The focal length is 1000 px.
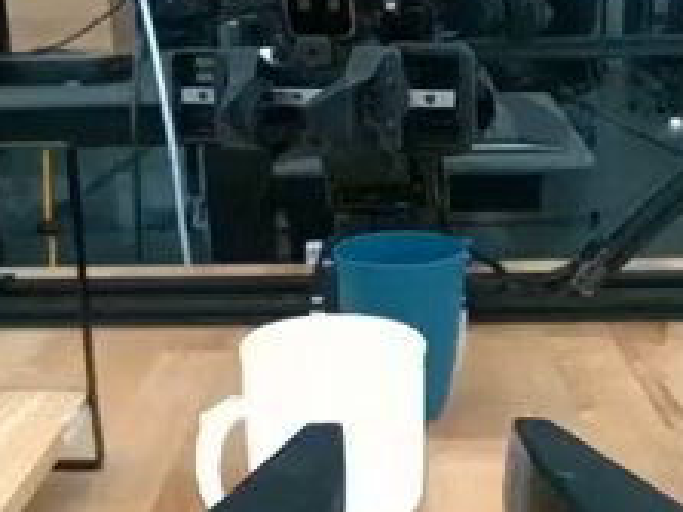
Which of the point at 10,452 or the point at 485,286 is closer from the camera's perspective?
the point at 10,452

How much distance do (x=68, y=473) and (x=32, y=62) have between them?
897 mm

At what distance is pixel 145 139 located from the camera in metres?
1.21

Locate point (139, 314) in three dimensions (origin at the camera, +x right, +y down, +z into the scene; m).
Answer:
(-0.168, 0.049, 0.825)

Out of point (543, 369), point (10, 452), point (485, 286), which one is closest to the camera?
point (10, 452)

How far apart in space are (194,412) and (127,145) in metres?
0.70

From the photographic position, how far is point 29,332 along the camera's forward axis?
801mm

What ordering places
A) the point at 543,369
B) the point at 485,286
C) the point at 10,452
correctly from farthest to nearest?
the point at 485,286 → the point at 543,369 → the point at 10,452

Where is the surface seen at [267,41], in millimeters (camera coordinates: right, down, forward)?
(-46, -135, 632)

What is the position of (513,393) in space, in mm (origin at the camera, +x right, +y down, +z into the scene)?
(113, 91, 652)

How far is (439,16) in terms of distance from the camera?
0.65 metres

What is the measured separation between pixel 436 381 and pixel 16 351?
35.3cm

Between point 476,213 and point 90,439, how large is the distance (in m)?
0.71

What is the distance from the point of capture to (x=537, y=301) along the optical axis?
79.5 cm

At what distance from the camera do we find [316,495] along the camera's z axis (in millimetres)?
83

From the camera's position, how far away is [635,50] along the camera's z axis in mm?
3187

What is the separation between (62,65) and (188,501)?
90.6 centimetres

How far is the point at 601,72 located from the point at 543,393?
8.948 ft

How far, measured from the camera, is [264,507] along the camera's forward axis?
0.08 meters

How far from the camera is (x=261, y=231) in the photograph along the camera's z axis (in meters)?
1.14

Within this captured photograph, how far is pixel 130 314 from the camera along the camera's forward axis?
825 mm
